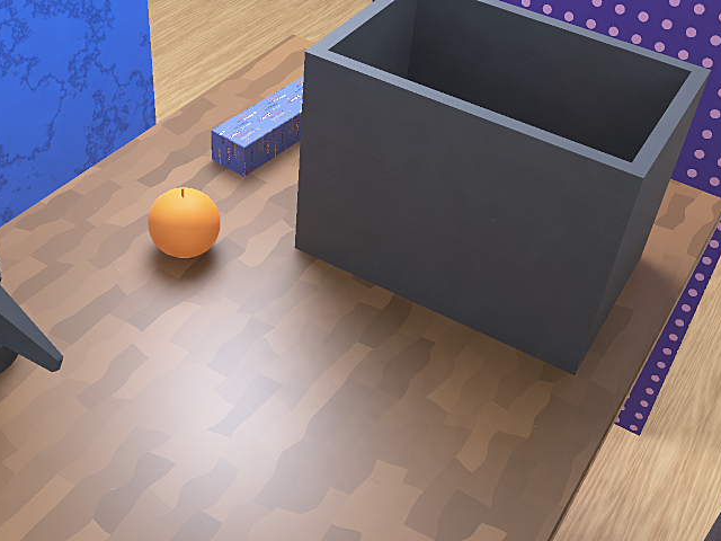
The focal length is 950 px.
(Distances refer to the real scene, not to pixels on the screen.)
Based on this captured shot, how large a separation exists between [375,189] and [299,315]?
13.7 centimetres

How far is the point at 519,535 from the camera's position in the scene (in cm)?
72.5

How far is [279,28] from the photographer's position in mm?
2667

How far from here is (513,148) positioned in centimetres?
75.3

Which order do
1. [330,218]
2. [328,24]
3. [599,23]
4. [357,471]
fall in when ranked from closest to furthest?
[357,471] → [330,218] → [599,23] → [328,24]

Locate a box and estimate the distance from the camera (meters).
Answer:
(259, 131), 1.030 meters

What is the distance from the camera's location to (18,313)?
1.458 feet

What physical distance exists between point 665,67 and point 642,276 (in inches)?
8.73

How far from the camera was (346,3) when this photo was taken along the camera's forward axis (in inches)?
110.82

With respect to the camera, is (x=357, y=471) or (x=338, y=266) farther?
(x=338, y=266)

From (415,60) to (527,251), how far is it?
0.922ft

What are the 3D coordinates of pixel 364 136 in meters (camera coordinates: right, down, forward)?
(0.003, -0.116, 0.825)

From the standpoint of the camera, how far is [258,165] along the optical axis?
1044mm

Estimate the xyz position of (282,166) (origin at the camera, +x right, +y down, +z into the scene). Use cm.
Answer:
(-8.7, -11.6, 105.3)

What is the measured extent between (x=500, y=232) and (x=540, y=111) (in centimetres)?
19.1

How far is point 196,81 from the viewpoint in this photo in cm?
242.3

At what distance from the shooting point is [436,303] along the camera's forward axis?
0.893 m

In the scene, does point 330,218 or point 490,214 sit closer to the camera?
point 490,214
